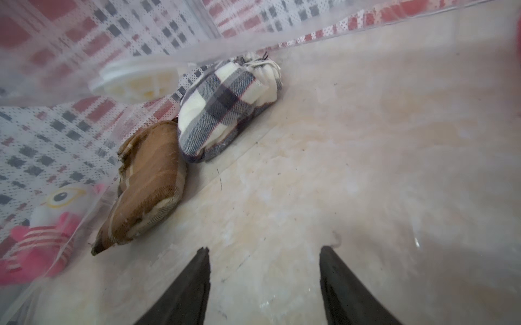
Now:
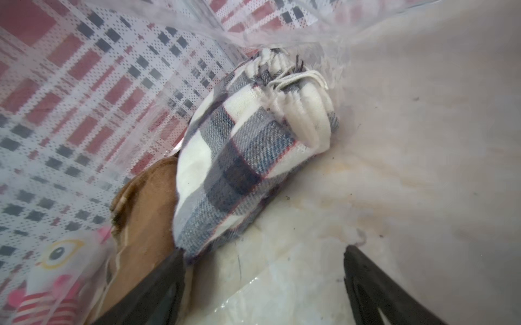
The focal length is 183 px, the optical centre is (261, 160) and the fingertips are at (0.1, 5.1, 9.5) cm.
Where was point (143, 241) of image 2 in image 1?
[149, 168]
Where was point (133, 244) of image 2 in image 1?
[140, 170]
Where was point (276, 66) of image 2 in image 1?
[248, 56]
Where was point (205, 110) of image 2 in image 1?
[200, 79]
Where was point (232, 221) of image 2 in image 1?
[220, 130]
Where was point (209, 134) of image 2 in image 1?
[204, 90]
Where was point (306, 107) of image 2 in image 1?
[264, 73]
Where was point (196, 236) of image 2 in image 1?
[198, 138]
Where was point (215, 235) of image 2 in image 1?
[209, 140]
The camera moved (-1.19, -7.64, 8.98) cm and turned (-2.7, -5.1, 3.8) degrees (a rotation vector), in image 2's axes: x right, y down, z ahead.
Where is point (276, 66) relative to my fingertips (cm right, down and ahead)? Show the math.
Match in image 1: (248, 56)
Lens distortion: small, but non-square pixels can throw off triangulation
Depth: about 20.9 cm
Right of the camera: about 1.7 cm
Down from the camera: about -10.0 cm
From the fingertips = (right, down, depth) - fingertips = (1.7, -10.0, 20.9) - (0.1, 5.1, 9.5) = (1.6, -15.1, 11.4) cm
Between the fingers? no
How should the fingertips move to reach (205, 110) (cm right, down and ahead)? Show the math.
Match in image 1: (200, 79)
Lens distortion: small, but non-square pixels can throw off triangulation
Depth: about 24.6 cm
Right of the camera: about -7.6 cm
Down from the camera: about -6.2 cm
From the fingertips = (right, down, depth) - fingertips = (-7.6, -6.2, 24.6) - (0.1, 5.1, 9.5) = (-7.7, -11.3, 15.1) cm
Between the fingers? no
